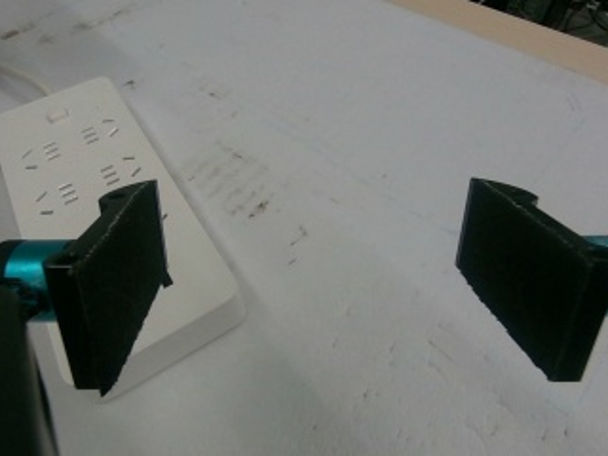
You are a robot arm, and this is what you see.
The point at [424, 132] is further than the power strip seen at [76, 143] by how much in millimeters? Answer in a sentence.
The point at [424, 132] is 46 mm farther back.
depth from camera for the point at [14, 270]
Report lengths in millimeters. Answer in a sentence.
Its depth is about 76 mm.
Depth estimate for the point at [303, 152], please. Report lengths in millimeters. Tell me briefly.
288 mm or so.
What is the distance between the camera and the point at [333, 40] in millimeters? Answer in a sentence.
Its depth is about 371 mm.
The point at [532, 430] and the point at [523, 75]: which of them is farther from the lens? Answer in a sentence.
I'd go with the point at [523, 75].
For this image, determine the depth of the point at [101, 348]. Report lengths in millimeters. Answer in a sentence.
The depth is 76 mm.
